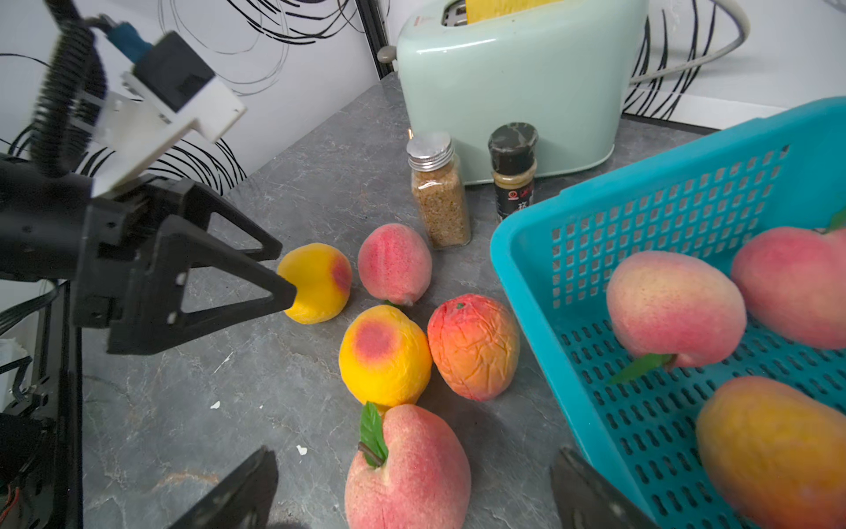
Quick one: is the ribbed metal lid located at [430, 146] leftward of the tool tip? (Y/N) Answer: N
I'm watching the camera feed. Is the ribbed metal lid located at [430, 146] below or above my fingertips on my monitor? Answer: above
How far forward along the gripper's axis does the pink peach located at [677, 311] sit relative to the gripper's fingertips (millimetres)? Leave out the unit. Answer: 84
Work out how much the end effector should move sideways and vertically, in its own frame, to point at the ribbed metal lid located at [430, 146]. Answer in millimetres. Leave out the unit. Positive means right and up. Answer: (+12, +57)
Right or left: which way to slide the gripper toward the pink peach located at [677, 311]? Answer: right
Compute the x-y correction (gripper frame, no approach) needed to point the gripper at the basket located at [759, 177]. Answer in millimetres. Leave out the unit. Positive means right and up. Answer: (+245, +45)
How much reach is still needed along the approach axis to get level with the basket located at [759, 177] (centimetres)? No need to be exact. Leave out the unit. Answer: 15
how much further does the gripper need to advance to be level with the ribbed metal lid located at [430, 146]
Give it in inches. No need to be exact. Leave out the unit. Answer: 9
